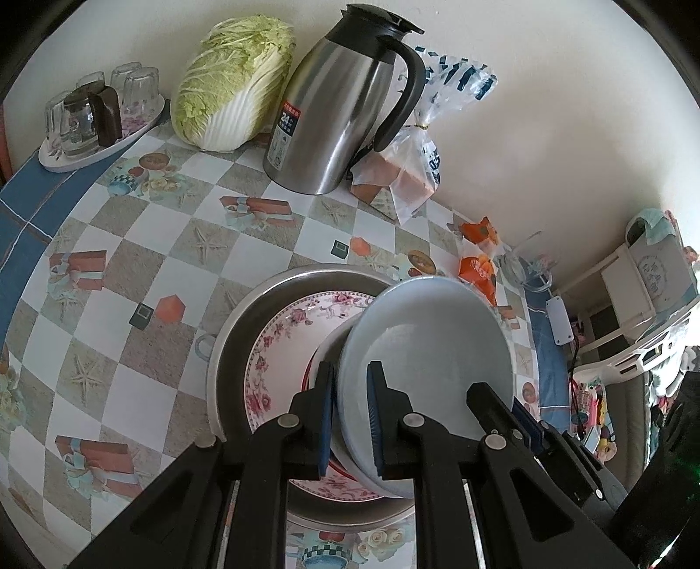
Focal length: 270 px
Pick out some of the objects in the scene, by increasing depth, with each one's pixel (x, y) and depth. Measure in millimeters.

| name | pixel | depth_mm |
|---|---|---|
| stainless steel basin | [232, 347] | 182 |
| pink floral plate | [279, 358] | 213 |
| bread in plastic bag | [396, 180] | 335 |
| orange snack packet | [479, 271] | 391 |
| orange snack packet | [483, 234] | 460 |
| clear glass cup | [529, 265] | 481 |

